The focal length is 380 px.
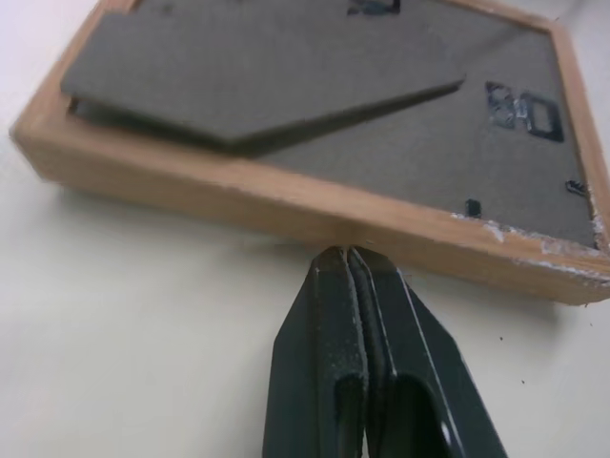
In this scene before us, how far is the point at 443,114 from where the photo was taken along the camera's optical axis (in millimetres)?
122

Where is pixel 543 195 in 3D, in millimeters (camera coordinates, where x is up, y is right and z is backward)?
(11, 73, -113)

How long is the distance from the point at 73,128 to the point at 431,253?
0.317 ft

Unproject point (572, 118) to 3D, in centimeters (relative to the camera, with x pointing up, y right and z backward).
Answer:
(4.1, 9.8, -13.6)

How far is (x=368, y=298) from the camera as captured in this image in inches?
2.68

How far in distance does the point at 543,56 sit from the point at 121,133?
0.550 ft

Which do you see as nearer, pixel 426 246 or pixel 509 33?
pixel 426 246

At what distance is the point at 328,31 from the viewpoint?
125 mm

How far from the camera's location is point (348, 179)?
100 mm

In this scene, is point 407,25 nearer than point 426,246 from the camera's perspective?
No

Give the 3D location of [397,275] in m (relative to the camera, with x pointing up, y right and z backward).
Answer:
(-0.009, 0.019, -0.076)

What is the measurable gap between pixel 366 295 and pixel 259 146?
1.95 inches

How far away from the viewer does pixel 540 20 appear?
0.171m

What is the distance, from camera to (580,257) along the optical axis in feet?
0.337

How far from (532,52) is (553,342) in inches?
4.71

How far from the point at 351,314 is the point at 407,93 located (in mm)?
82

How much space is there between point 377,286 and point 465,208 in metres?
0.049

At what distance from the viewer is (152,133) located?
9.2 centimetres

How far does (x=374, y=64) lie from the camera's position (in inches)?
4.78

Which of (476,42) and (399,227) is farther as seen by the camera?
(476,42)

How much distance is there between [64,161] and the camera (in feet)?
0.308
